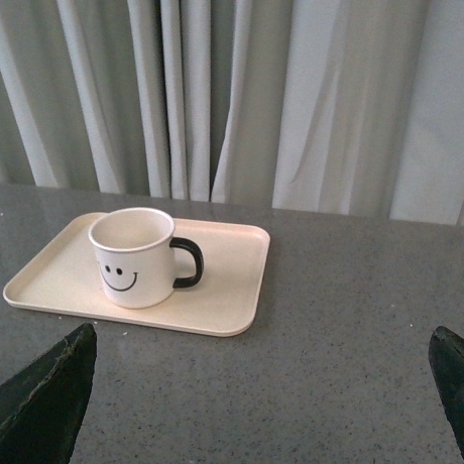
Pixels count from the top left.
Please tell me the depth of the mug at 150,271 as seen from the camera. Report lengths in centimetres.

around 43 cm

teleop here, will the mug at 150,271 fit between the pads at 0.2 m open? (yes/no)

yes

